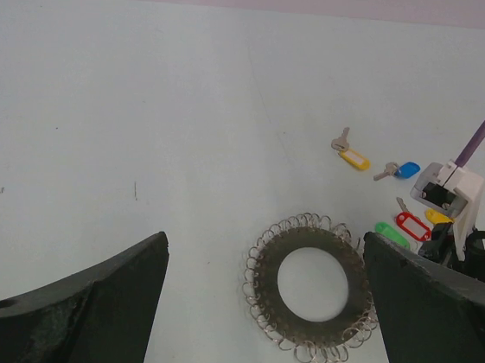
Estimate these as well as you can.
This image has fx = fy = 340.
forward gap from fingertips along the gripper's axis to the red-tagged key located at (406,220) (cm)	18.2
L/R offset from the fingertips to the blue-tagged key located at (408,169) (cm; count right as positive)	20.7
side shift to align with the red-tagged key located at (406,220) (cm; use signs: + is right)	18.5
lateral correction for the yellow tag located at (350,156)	right
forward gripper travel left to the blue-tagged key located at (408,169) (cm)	26.6
